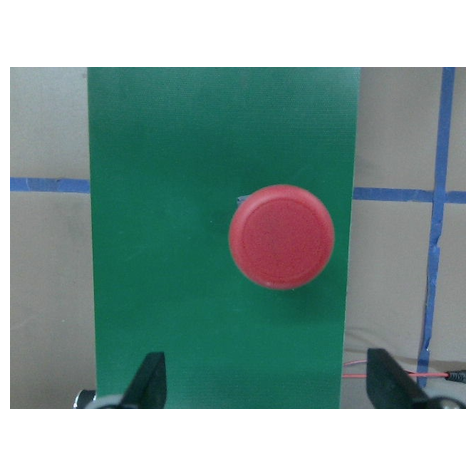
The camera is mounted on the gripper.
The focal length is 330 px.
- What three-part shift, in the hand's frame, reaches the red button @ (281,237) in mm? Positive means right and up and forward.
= [+7, +59, -4]
